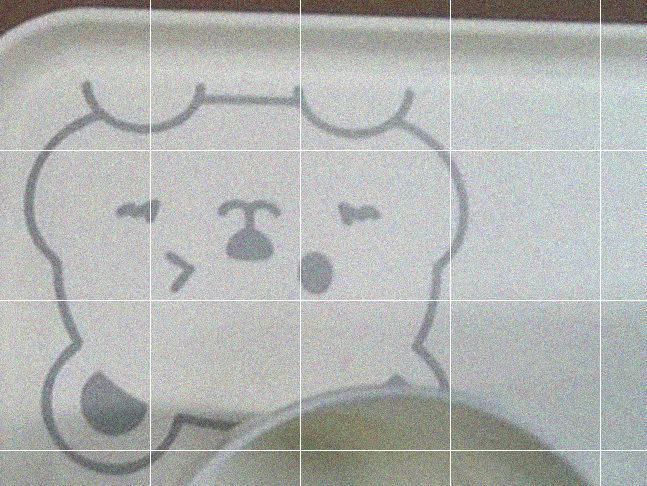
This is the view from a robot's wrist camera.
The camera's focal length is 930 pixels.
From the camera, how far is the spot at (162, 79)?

approx. 8.5in

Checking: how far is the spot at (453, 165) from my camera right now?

approx. 9.0in

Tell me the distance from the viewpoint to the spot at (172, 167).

approx. 8.4in

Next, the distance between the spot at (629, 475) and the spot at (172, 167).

approx. 5.1in

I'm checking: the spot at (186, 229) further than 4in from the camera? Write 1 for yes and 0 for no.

1

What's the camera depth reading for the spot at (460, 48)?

approx. 9.1in

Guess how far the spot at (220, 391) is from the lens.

approx. 8.3in

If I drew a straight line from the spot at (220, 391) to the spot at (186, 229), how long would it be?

approx. 1.5in

